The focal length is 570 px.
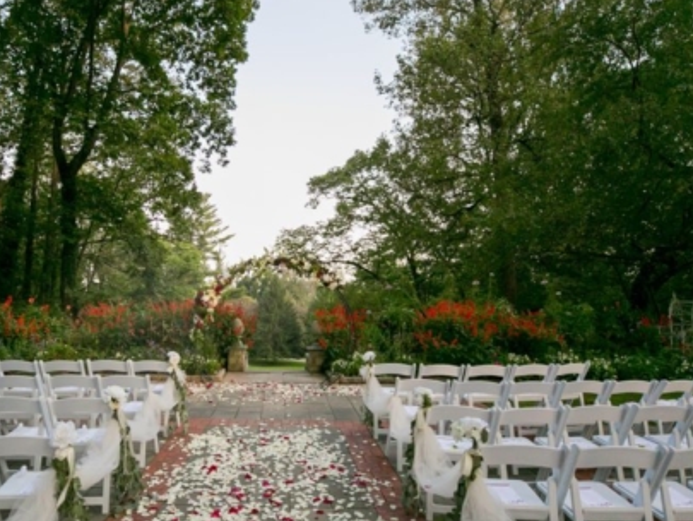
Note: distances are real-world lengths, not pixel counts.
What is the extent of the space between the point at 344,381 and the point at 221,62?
34.9ft

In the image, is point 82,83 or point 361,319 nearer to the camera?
point 361,319

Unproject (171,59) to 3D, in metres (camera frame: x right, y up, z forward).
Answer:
(-5.20, 5.96, 16.62)

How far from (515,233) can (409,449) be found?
30.3 feet

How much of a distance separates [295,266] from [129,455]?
8069 mm

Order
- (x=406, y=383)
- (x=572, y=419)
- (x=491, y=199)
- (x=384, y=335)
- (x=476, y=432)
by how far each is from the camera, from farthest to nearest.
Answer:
(x=491, y=199)
(x=384, y=335)
(x=406, y=383)
(x=572, y=419)
(x=476, y=432)

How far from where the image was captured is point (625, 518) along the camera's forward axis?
11.2 ft

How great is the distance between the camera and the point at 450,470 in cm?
365

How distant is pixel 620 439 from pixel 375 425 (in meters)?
2.89

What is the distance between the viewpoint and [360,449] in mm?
6339

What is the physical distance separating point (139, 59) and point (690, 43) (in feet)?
43.1

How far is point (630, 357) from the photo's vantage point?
10.8m

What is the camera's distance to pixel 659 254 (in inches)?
545

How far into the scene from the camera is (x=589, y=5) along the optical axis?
536 inches

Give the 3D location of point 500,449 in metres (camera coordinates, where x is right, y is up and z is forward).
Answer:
(0.80, -1.00, 3.13)

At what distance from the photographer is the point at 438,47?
1480 cm

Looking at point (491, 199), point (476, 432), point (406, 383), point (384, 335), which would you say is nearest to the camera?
point (476, 432)

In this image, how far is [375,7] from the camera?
57.4 ft

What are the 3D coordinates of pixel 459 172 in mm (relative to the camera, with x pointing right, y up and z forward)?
(2980, 2372, 16131)

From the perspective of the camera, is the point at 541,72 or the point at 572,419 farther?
the point at 541,72

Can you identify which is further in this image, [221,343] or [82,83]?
[82,83]

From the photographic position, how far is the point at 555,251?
14.0 m

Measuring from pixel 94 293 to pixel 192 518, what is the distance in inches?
686
